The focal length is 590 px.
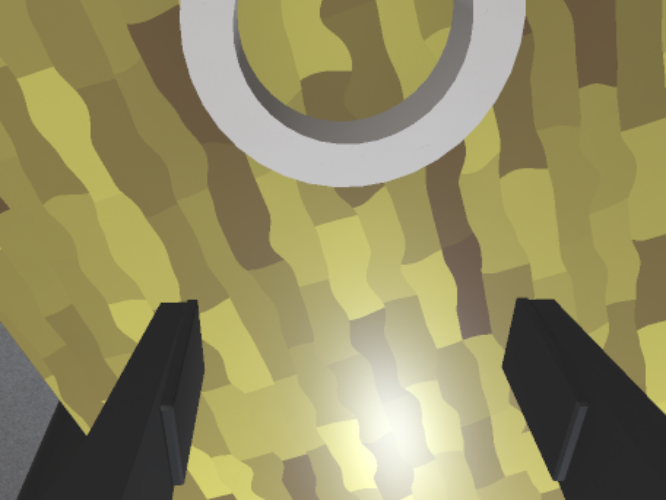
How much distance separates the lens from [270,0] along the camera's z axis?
19.9 cm

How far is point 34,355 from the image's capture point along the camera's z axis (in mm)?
271

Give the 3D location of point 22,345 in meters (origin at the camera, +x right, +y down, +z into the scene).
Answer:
(-0.144, 0.044, 0.267)

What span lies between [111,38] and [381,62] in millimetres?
97

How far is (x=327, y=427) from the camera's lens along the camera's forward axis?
310 mm

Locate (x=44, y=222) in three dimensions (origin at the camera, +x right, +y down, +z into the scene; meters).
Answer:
(-0.119, -0.011, 0.235)

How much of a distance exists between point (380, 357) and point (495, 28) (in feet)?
0.527

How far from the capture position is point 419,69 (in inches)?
8.51

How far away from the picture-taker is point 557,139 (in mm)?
236

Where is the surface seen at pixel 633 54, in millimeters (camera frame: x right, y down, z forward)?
(110, -72, 221)

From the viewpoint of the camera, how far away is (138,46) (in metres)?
0.202

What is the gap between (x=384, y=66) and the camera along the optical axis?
214 millimetres

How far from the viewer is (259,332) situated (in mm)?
274

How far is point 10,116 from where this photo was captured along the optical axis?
21.1cm
